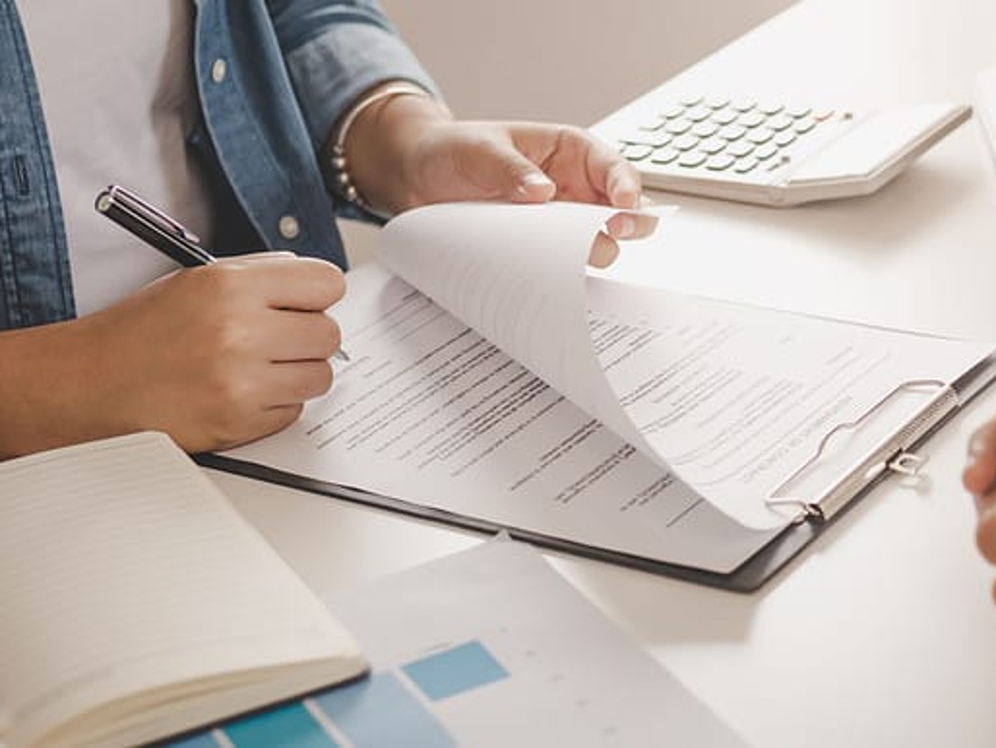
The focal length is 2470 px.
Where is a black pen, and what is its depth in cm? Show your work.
Position in the image: (159, 231)
Endpoints: (99, 192), (347, 357)
Span in pixels = √((347 − 99)² + (357 − 192)²) = 298 px
Actual span ≈ 13.7 cm
Distance from the camera = focal length × actual span / span in pixels = 2470 × 13.7 / 298 = 113.6 cm
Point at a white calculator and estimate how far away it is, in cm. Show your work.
Position in the image: (776, 146)
Endpoints: (597, 134), (969, 115)
Span in pixels = √((969 − 597)² + (134 − 115)²) = 372 px
Actual span ≈ 19.6 cm
Distance from the camera = focal length × actual span / span in pixels = 2470 × 19.6 / 372 = 130.1 cm
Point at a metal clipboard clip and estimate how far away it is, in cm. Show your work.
Position in the image: (874, 458)
Endpoints: (774, 508), (954, 390)
Span in pixels = √((954 − 774)² + (508 − 390)²) = 215 px
Actual span ≈ 8.9 cm
Distance from the camera = focal length × actual span / span in pixels = 2470 × 8.9 / 215 = 102.2 cm
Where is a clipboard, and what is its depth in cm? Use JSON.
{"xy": [764, 557], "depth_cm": 97.8}
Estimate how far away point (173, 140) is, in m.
1.331
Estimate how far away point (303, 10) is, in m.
1.439
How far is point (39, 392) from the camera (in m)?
1.091
